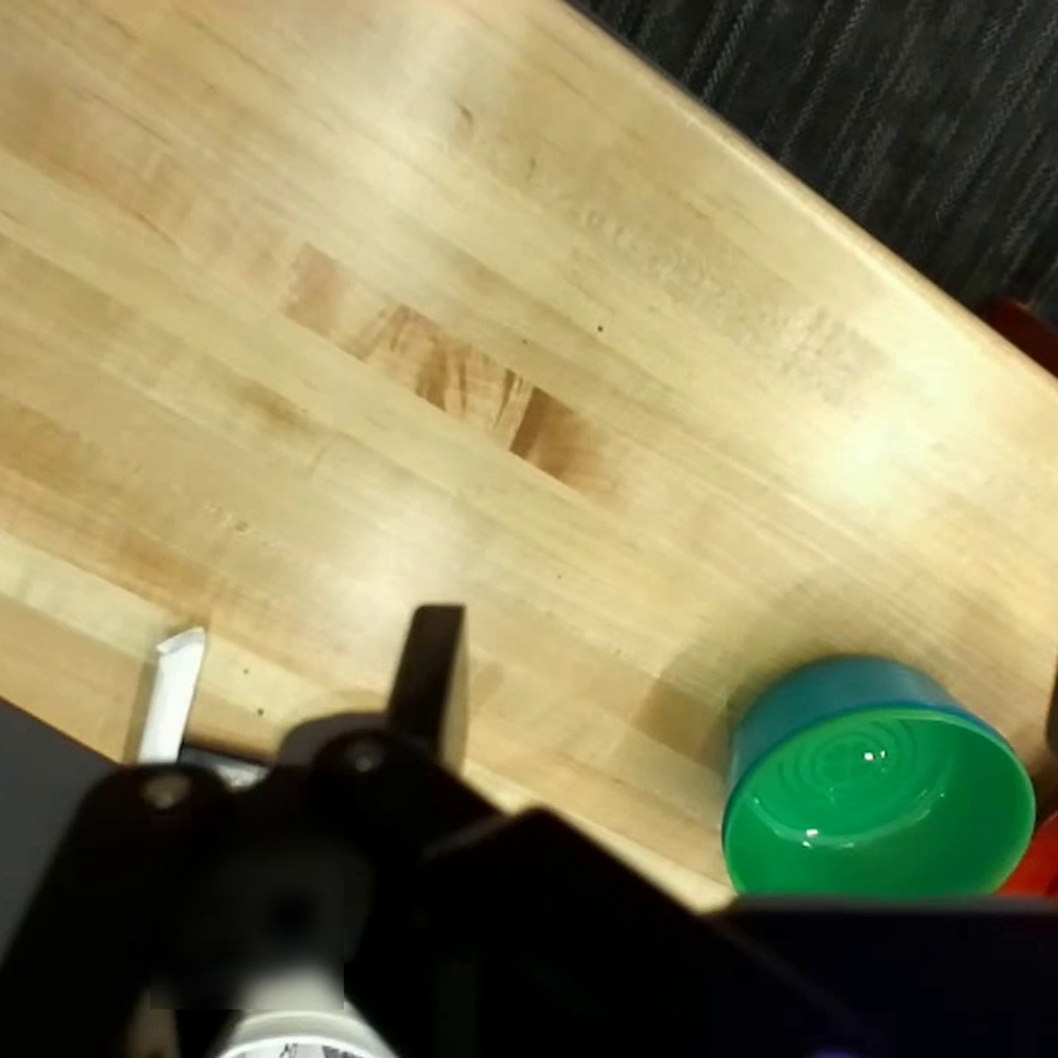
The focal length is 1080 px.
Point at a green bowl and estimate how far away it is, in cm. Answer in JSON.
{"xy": [876, 810], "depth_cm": 46.7}
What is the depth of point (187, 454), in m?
0.388
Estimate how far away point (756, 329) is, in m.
0.372
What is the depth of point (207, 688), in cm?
43.6
